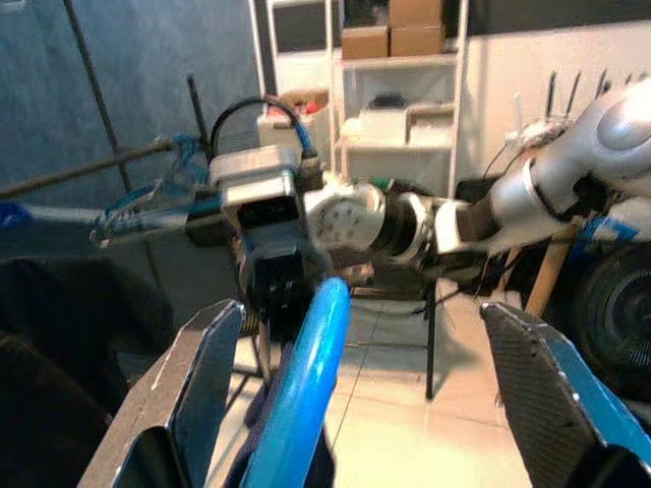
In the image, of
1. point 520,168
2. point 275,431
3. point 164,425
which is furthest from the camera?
point 520,168

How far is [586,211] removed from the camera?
0.312m

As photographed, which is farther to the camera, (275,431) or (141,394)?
(275,431)

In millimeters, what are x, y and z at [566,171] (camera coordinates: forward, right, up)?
(303, 175, 53)

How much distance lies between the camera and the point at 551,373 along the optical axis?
3.08 inches

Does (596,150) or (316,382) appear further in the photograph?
(596,150)

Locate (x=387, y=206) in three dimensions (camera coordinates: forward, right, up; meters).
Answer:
(0.384, 0.054, 0.033)

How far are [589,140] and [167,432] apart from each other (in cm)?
31.4

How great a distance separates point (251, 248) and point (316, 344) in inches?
6.45

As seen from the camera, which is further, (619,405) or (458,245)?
(458,245)

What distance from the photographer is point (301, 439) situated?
0.092m

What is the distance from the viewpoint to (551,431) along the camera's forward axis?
0.076 meters

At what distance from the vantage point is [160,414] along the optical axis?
0.067 metres

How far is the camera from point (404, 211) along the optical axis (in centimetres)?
39.6

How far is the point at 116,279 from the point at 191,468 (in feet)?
2.183

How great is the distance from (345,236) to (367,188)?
1.90 inches

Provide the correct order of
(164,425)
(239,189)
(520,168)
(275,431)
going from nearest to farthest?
(164,425) < (275,431) < (239,189) < (520,168)

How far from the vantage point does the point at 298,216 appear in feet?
0.836

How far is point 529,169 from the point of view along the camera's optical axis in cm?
33.5

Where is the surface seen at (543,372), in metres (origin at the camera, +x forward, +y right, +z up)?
(0.081, 0.042, -0.026)

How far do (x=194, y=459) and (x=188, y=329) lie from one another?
25 millimetres

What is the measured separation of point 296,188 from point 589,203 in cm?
22.0

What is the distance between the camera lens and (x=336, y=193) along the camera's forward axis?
34.6 cm
